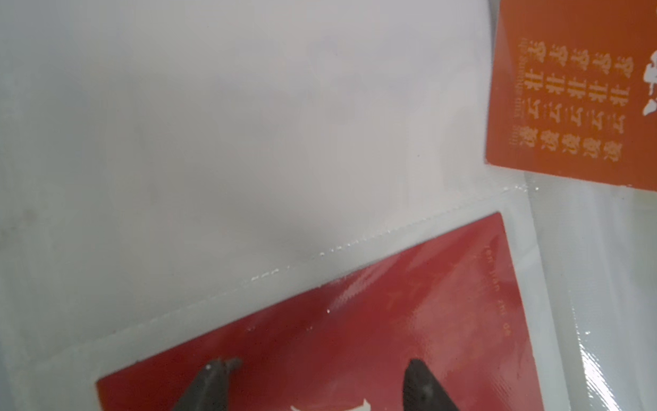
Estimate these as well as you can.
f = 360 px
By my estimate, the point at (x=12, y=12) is 7.8 centimeters from the camera.
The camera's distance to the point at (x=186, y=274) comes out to 9.9 centimeters.
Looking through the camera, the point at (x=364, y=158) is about 12.3 centimeters away.
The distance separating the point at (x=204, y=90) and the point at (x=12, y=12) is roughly 4.8 centimeters.
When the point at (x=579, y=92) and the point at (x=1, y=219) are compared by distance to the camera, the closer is the point at (x=1, y=219).
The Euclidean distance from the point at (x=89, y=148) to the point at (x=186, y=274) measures 4.0 centimeters.
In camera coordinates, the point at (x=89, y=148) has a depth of 8.7 centimeters.
